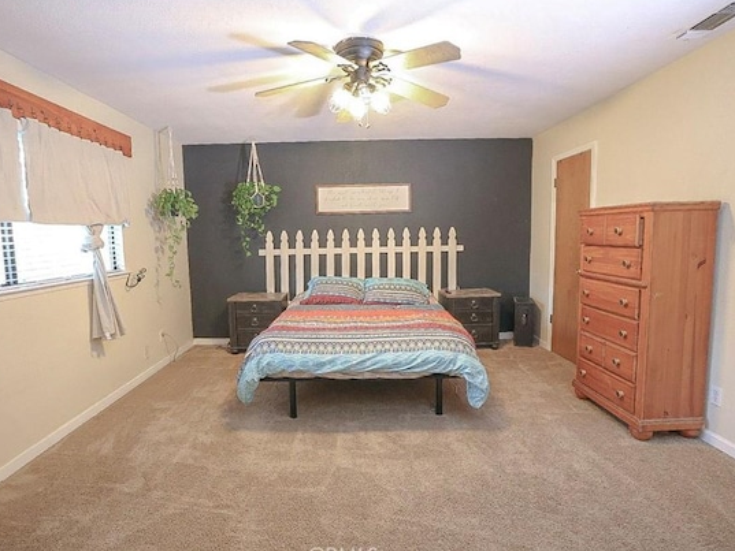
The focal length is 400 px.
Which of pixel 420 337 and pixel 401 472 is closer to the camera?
pixel 401 472

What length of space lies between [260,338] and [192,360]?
1.72 metres

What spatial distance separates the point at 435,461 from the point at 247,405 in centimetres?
150

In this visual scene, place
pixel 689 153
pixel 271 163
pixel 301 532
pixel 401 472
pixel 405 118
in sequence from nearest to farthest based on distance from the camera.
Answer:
1. pixel 301 532
2. pixel 401 472
3. pixel 689 153
4. pixel 405 118
5. pixel 271 163

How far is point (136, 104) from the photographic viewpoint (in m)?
3.11

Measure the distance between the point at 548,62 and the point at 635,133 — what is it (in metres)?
1.01

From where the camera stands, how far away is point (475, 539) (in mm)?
1665

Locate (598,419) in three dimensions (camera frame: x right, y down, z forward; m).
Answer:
(1.54, 0.96, 2.71)

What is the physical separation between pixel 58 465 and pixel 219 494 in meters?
1.05

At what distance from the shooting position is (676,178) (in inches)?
104

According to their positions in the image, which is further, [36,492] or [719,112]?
[719,112]

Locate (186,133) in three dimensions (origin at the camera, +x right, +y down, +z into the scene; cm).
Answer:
(-186, -146, 400)

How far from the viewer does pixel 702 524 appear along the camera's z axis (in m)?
1.74

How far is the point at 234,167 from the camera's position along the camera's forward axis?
4.50m

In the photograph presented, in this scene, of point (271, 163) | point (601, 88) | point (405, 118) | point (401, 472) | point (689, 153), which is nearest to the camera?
point (401, 472)

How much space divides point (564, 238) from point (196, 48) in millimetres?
3521

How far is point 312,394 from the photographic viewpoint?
10.4 feet

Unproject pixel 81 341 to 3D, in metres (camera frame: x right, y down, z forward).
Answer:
(-2.01, 0.46, 2.71)

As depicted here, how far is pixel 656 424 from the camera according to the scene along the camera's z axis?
2.39 meters

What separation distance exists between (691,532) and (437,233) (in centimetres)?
334

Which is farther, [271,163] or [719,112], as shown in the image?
[271,163]

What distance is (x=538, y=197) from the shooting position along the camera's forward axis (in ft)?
14.8

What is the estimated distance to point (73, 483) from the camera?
2.02 m
